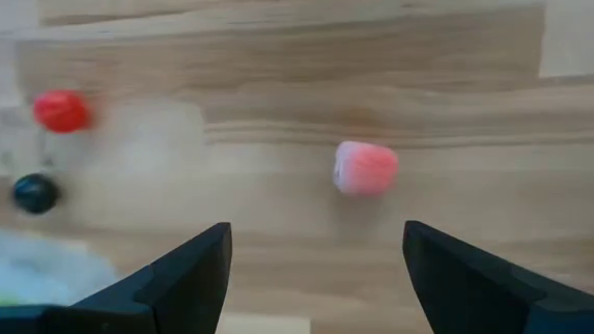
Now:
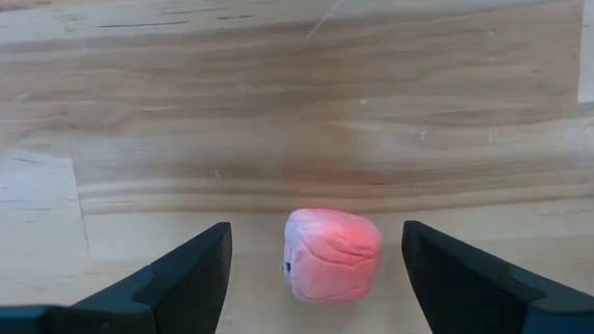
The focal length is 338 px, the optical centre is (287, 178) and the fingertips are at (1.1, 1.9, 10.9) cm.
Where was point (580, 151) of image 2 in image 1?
[541, 111]
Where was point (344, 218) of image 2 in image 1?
[375, 149]
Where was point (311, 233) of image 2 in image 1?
[353, 157]
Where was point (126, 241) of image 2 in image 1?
[235, 161]
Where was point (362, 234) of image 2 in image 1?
[386, 159]
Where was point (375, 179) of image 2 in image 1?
[398, 125]
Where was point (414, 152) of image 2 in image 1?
[425, 108]
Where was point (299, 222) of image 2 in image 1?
[345, 150]
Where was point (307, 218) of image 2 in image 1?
[350, 148]
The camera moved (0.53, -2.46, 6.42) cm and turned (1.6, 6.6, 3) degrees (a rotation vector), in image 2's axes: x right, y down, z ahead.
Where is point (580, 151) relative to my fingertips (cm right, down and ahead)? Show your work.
Same point in image 1: (541, 111)
Lens distortion: small
Corrected for the turn = (541, 111) rotated by (-1.6, -6.6, -3) degrees = (480, 114)
Disparity in x = 480 - 580 = -100 px
Pixels from centre = 480 - 287 = 193 px
Depth = (focal length × move right - pixels from centre × move ahead) / disparity = (338 × 0.53 - 193 × 6.42) / (-100) = (179.14 - 1239.06) / (-100) = -1059.92 / (-100) = 10.6 cm
Right of the camera = (x - centre x) × depth / focal length = (580 - 287) × 10.6 / 338 = 9.2 cm
Down from the camera = (y - centre y) × depth / focal length = (151 - 178) × 10.6 / 338 = -0.8 cm
From the fingertips = (right, down, depth) - fingertips = (9.2, -0.8, 10.6) - (1.1, 1.9, 10.9) = (8.1, -2.7, -0.3) cm
Between the fingers? no
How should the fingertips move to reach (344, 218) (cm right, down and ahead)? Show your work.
Same point in image 1: (375, 149)
Lens distortion: small
Corrected for the turn = (375, 149) rotated by (-1.6, -6.6, -3) degrees = (333, 156)
Disparity in y = 156 - 218 = -62 px
Pixels from centre = 156 - 178 = -22 px
Depth = (focal length × move down - pixels from centre × move ahead) / disparity = (338 × (-2.46) - (-22) × 6.42) / (-62) = (-831.48 - (-141.24)) / (-62) = -690.24 / (-62) = 11.1 cm
Right of the camera = (x - centre x) × depth / focal length = (344 - 287) × 11.1 / 338 = 1.9 cm
Down from the camera = (y - centre y) × depth / focal length = (218 - 178) × 11.1 / 338 = 1.3 cm
From the fingertips = (right, down, depth) - fingertips = (1.9, 1.3, 11.1) - (1.1, 1.9, 10.9) = (0.8, -0.6, 0.2) cm
Between the fingers? yes
